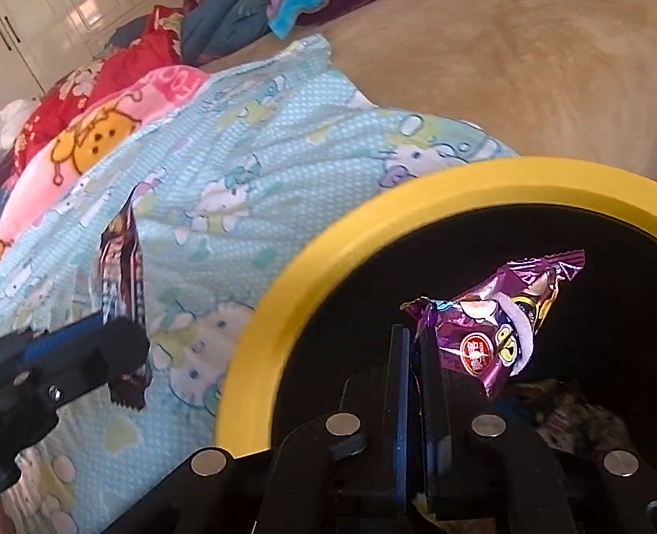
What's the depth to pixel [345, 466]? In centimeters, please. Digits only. 7.5
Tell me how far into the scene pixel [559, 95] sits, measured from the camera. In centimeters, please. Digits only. 32.9
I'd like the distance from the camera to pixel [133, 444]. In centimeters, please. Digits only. 26.7
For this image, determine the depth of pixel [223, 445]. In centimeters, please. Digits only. 18.9
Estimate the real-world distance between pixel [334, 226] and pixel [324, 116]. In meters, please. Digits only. 0.187
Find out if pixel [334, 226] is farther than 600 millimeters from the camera Nope
